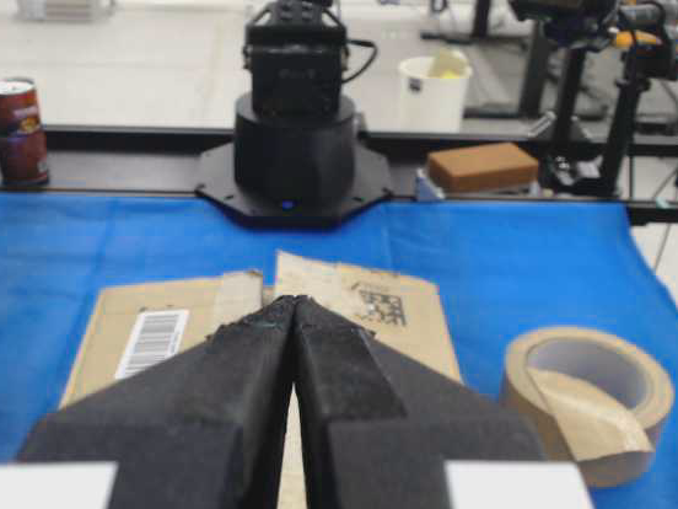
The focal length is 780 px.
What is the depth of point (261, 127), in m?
0.737
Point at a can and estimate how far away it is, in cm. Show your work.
Pixel: (21, 129)
Opposite edges: (9, 79), (27, 185)
Apparent size = sqrt((27 - 9)**2 + (185 - 79)**2) = 108 px
Actual size ~ 11.4 cm
Distance from the camera = focal length * actual size / apparent size = 780 * 11.4 / 108 = 82.3 cm
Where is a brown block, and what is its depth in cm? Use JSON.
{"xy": [482, 166], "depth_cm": 82.4}
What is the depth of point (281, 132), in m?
0.728
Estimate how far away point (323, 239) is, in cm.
71.9
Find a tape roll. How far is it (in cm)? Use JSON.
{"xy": [590, 401], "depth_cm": 10.1}
